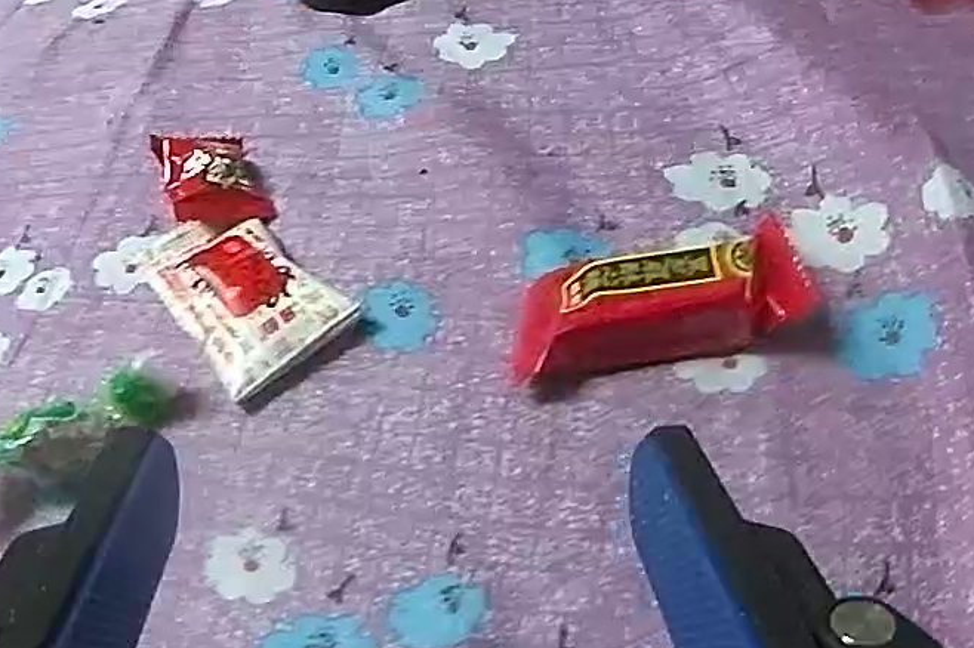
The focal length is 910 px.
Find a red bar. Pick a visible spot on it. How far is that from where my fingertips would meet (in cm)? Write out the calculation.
Where the fingertips would meet: at (414, 453), depth ≈ 12.9 cm
Red bar: at (656, 302), depth ≈ 19.1 cm
Forward = object depth − fingertip depth = 19.1 − 12.9 = 6.2 cm
Right of the fingertips ≈ 5.3 cm
Down from the fingertips ≈ -1.5 cm
Distance = √(forward² + right² + down²) = √(6.2² + 5.3² + (-1.5)²) = 8.3 cm
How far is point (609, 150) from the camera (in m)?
0.26
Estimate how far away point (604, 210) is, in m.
0.24
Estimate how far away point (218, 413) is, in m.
0.22
